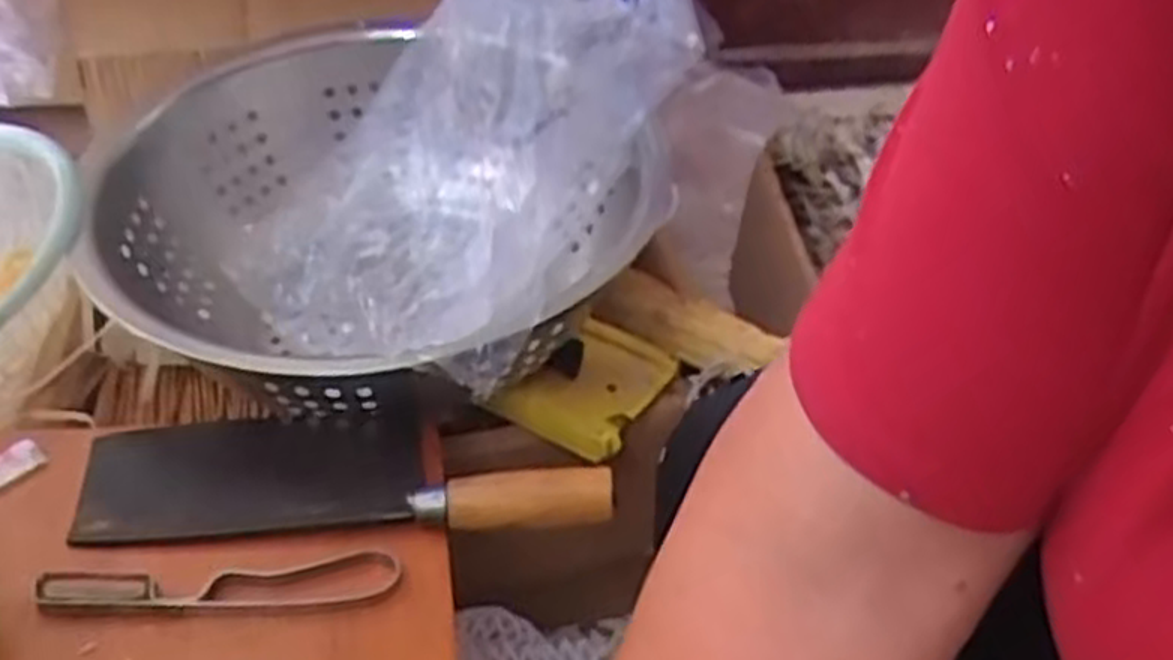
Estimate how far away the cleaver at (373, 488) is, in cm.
57.0
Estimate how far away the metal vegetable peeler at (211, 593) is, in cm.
51.5
